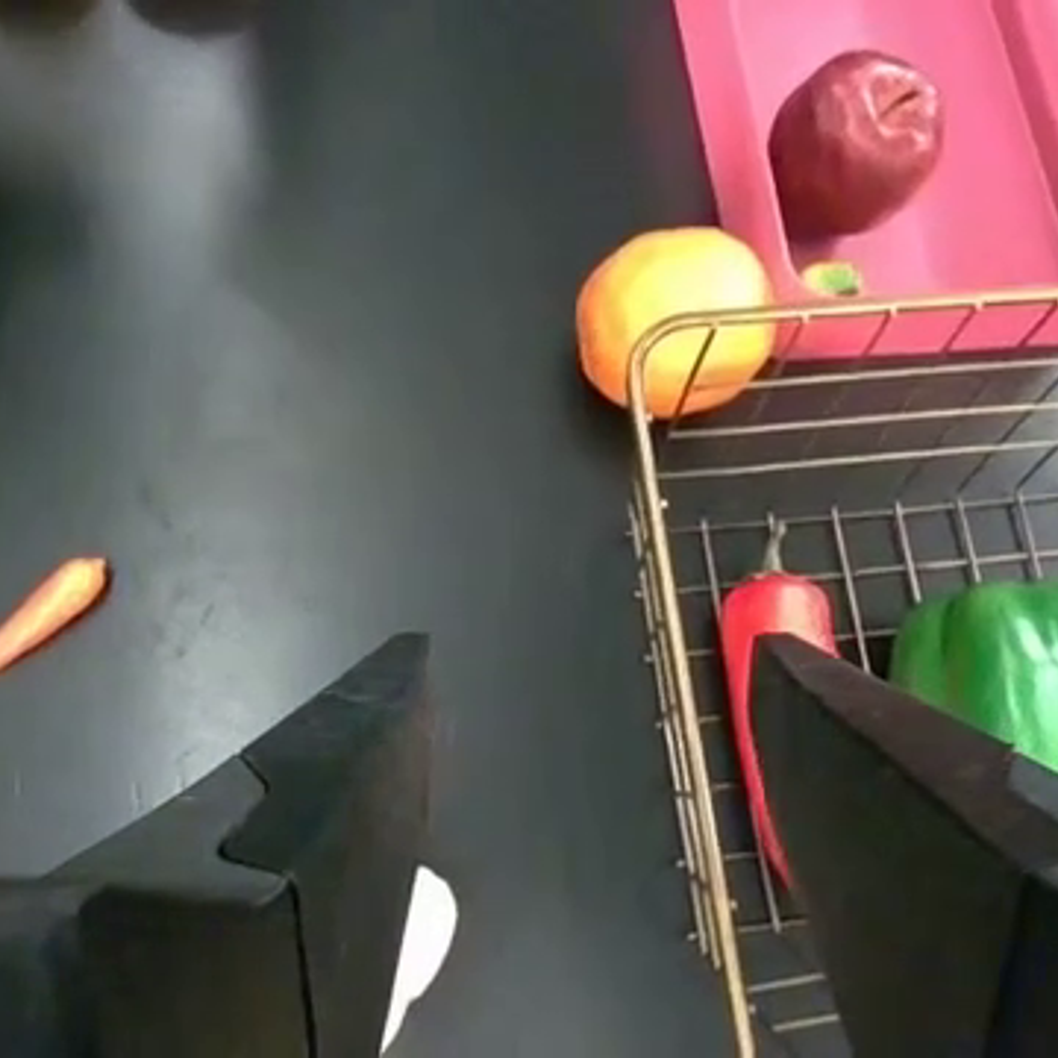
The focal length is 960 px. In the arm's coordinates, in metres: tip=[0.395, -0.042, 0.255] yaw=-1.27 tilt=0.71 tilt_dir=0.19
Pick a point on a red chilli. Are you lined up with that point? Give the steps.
Red chilli: pixel (774, 603)
Where the gripper would land if lowered vertically: (492, 810)
Error right in the image ≈ 0.100 m
Error up in the image ≈ 0.070 m
Image right, in the arm's axes = (cos(yaw), sin(yaw)) = (cos(-1.27), sin(-1.27)) = (0.296, -0.955)
Image up, in the arm's axes = (-sin(yaw), cos(yaw)) = (0.955, 0.296)
Move = error right × image right + error up × image up = 0.100 × (0.296, -0.955) + 0.070 × (0.955, 0.296) = (0.096, -0.075) m
New position = tip + move = (0.395, -0.042) + (0.096, -0.075) = (0.491, -0.117) m
Distance to move = √(0.096² + (-0.075)²) = 0.122 m
Lined up (within 0.02 m)? 0.122 ≥ 0.02, so no
